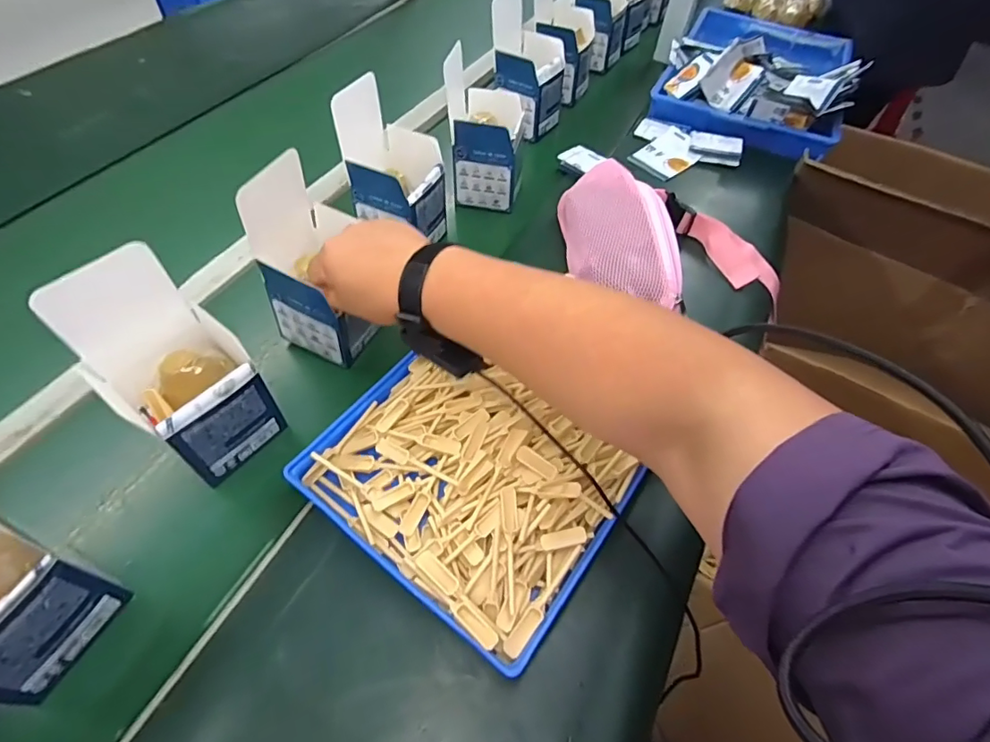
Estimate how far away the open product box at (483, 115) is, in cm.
65.9
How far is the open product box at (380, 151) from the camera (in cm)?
59.4
